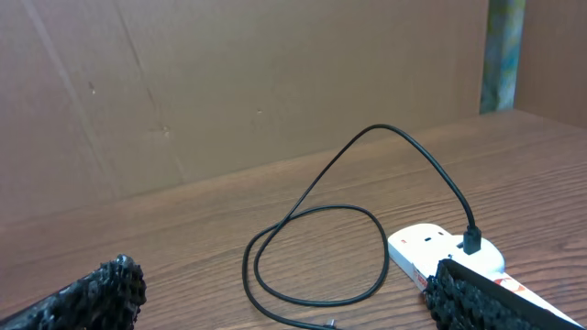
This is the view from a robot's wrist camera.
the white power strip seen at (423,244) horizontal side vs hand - right
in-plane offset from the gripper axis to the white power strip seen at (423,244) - right by 5.4 inches and down by 5.3 inches
